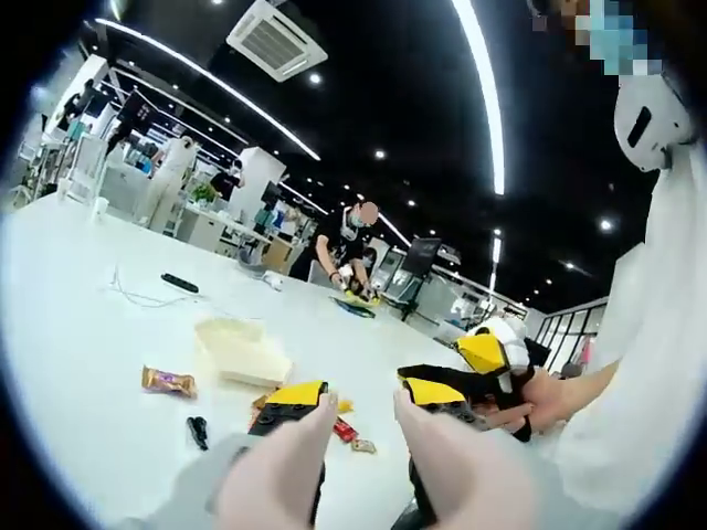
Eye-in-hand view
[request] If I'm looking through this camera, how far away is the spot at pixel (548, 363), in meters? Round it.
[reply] Maybe 3.87 metres.
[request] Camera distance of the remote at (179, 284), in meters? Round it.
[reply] The remote at (179, 284) sits about 0.47 metres away.
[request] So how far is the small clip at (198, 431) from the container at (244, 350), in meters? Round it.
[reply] Around 0.25 metres, point to point.
